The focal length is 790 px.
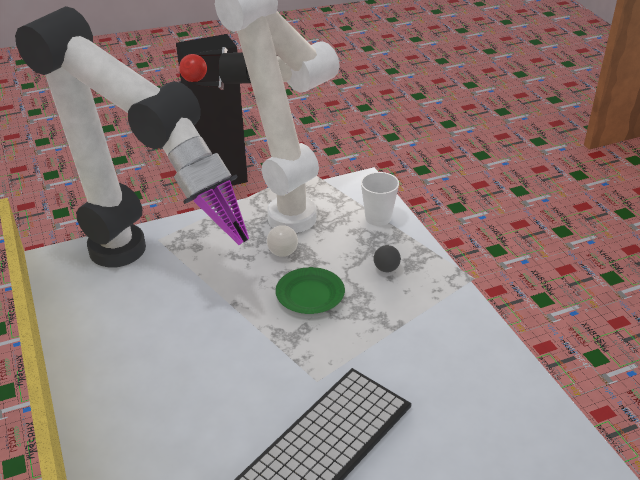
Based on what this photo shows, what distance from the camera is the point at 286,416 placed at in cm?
136.6

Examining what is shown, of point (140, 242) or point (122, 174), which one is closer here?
point (140, 242)

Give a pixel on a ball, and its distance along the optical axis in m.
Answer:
(387, 258), 1.622 m

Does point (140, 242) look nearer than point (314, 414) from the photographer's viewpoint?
No

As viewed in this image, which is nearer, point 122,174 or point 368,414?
point 368,414

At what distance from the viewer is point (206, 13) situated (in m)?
4.579

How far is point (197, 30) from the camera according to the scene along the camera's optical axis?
4508mm

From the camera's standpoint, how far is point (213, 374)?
1443 mm

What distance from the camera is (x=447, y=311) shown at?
5.137ft

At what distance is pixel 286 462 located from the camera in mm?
1275

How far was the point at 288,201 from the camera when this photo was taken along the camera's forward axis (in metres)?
1.735

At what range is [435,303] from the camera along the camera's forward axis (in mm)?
1584

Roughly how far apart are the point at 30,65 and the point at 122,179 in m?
1.915

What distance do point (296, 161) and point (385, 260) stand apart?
11.20 inches

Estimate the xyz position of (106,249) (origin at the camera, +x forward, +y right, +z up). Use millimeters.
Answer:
(1673, -450, -20)

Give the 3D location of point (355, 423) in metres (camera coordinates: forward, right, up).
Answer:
(1.335, 0.060, -0.309)

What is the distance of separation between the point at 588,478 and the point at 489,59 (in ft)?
10.640

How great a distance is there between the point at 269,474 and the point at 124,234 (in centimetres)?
65.5
